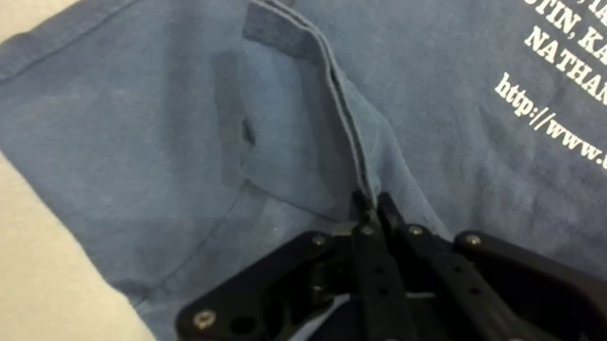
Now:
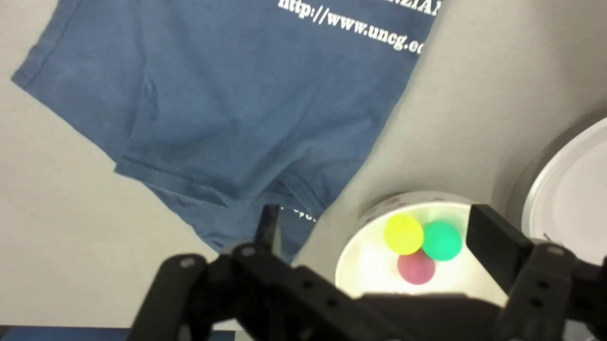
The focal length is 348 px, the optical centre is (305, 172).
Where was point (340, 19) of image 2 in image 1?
[565, 132]
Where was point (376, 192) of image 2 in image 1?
out of view
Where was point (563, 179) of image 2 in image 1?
out of view
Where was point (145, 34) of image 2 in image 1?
[257, 71]
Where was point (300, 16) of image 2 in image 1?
[517, 112]
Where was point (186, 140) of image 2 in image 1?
[256, 259]
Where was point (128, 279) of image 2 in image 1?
out of view
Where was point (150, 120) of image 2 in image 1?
[199, 210]
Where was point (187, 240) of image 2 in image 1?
out of view
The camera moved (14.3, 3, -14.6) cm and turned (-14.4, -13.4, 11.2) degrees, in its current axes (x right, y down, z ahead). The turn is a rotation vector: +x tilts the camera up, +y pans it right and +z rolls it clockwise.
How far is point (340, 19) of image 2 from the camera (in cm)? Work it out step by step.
In image 1: (565, 132)
Lens distortion: small
With the camera's turn undone = (565, 132) rotated by (14.4, 13.4, -11.2) degrees = (731, -66)
Disparity in x = 731 - 340 = 391 px
Pixels from centre = 731 - 305 = 426 px
Depth = (focal length * move right - pixels from centre * move ahead) / disparity = (348 * 14.3 - 426 * (-14.6)) / 391 = (4976.4 - (-6219.6)) / 391 = 11196 / 391 = 28.6 cm
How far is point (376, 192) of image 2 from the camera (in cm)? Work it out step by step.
In image 1: out of view, so can't triangulate
Estimated depth: about 37.1 cm
